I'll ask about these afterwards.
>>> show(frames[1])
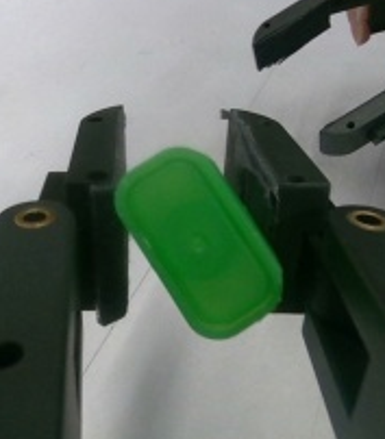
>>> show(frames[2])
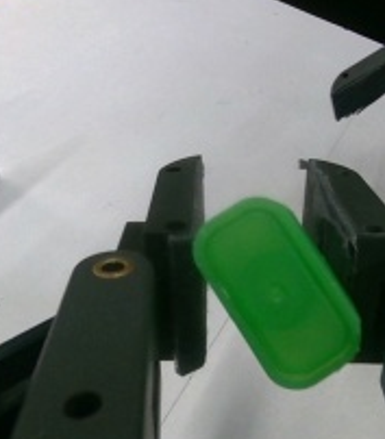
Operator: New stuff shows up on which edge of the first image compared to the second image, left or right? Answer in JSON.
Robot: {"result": "right"}
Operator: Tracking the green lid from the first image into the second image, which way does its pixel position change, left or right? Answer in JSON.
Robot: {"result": "right"}
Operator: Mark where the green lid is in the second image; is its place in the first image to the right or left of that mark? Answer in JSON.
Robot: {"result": "left"}
